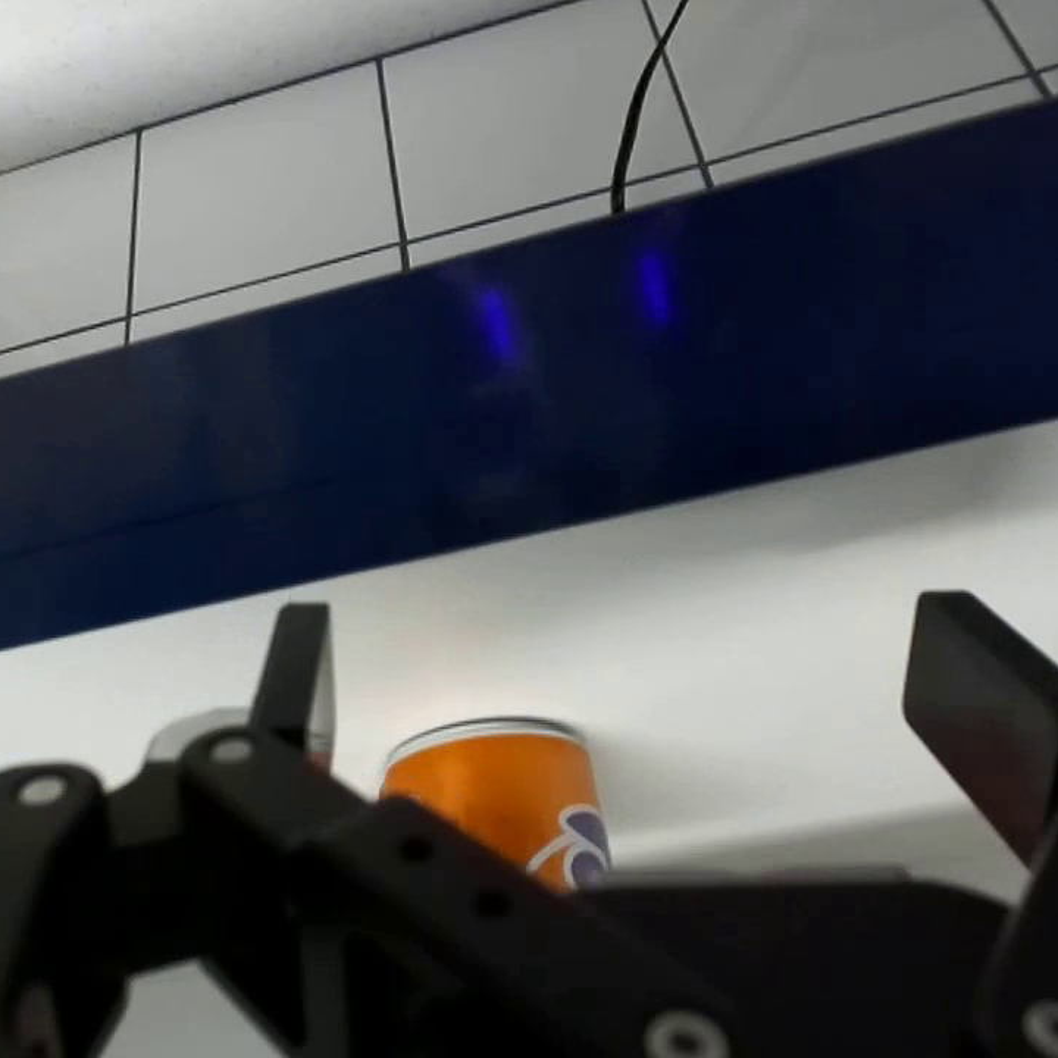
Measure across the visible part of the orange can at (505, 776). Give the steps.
Actual size ≈ 5.2 cm
Opposite edges: (422, 732), (607, 831)
Size in the image = √((607 − 422)² + (831 − 732)²) = 210 px
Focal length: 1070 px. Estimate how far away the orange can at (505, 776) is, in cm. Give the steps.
Distance = focal length × actual size ÷ size in the image = 1070 × 5.2 ÷ 210 = 26.5 cm
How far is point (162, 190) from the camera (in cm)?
82.4
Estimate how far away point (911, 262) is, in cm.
19.9
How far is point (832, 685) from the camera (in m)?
0.261
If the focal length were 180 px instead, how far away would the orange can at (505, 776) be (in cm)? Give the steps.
Distance = focal length × actual size ÷ size in the image = 180 × 5.2 ÷ 210 = 4.5 cm
